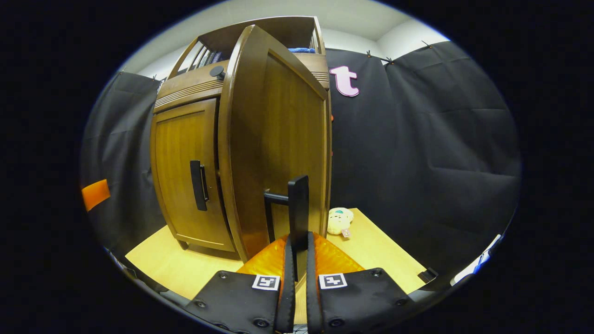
- Estimate the camera's range to the spot at pixel (403,95). Use a full sentence.
- The distance between the lens and the spot at pixel (403,95) is 723 millimetres.
- What's the range from the camera to the spot at pixel (364,238)? Use a full sentence.
- The spot at pixel (364,238) has a depth from the camera of 583 millimetres.
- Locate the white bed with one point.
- I don't see a white bed.
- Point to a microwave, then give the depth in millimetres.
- I can't tell, because I don't see any microwave.
